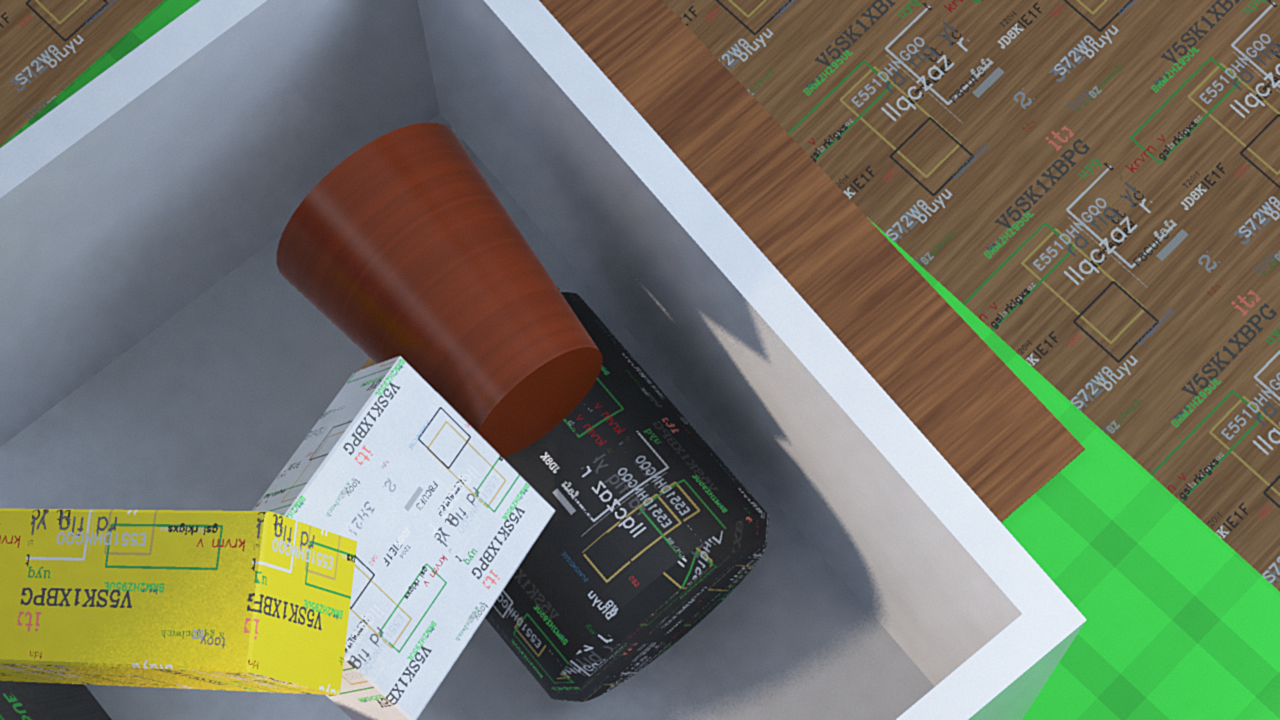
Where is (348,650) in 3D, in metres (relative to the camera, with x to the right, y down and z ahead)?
(-0.080, 0.080, 0.821)

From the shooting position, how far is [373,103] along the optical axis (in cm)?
98.6

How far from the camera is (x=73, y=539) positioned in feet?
2.561

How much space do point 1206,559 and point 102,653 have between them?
0.396 meters

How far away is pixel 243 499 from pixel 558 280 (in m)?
0.130

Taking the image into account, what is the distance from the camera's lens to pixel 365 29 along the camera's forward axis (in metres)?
0.933

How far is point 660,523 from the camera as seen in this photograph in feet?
2.959

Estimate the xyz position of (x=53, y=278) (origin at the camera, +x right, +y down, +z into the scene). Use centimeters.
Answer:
(-18.1, -2.5, 92.1)

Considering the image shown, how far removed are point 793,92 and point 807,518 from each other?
1016 mm

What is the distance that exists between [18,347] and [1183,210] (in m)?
1.132

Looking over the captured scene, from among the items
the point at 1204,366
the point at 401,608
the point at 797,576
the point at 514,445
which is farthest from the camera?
the point at 1204,366

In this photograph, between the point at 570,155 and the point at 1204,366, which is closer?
the point at 570,155

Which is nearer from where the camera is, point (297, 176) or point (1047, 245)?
point (297, 176)

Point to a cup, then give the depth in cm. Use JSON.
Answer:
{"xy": [441, 284], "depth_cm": 86.3}

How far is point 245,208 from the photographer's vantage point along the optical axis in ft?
3.224

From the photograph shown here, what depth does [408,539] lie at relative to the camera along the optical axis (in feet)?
2.753

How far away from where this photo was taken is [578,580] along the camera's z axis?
900 mm

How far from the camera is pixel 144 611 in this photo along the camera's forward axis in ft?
2.510
